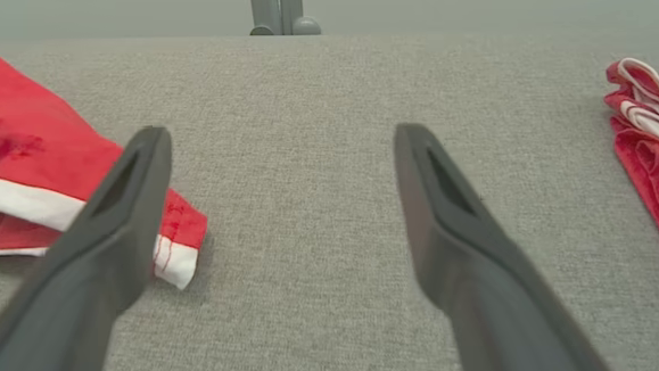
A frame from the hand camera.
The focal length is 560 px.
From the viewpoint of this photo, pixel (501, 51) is 381 mm away.
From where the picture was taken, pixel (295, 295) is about 236 mm away.
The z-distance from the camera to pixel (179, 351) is 219 mm.
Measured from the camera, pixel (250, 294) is 236 mm away.
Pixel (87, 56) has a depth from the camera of 413 mm.
